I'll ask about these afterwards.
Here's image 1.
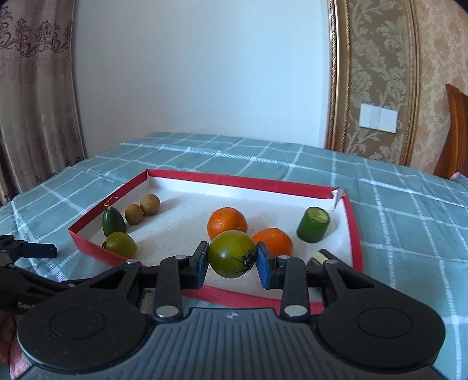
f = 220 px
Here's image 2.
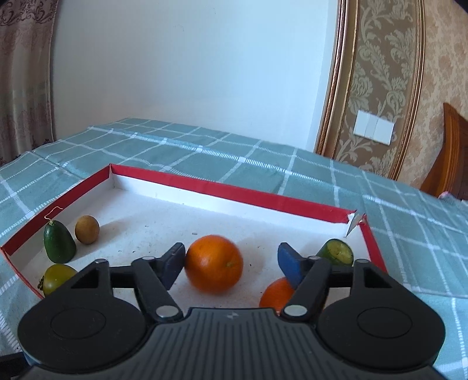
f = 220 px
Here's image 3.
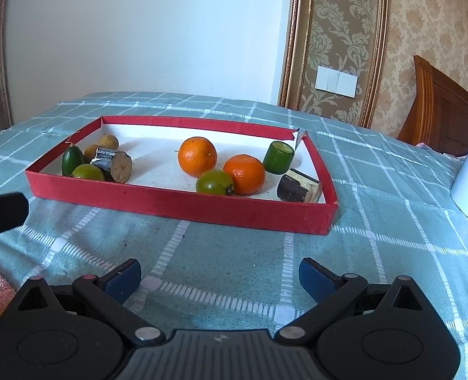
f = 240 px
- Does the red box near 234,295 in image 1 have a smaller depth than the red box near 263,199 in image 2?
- yes
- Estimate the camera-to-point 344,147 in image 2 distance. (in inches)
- approximately 27.4 inches
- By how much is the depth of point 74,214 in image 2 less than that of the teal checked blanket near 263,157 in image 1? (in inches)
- 11.6 inches
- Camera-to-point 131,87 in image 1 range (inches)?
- approximately 33.6 inches
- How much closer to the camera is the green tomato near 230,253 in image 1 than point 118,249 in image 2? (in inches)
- 2.4 inches
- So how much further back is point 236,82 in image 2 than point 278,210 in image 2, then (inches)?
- approximately 18.5 inches
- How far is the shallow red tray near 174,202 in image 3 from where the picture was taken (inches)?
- approximately 7.7 inches
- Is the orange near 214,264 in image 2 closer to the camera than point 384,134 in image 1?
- yes
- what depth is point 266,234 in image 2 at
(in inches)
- approximately 8.8 inches
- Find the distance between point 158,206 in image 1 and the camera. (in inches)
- approximately 11.6 inches
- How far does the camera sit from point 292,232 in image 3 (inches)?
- approximately 8.4 inches
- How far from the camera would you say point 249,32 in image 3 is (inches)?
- approximately 30.3 inches
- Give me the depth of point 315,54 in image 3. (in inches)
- approximately 29.3 inches
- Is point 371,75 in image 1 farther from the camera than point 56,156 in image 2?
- yes
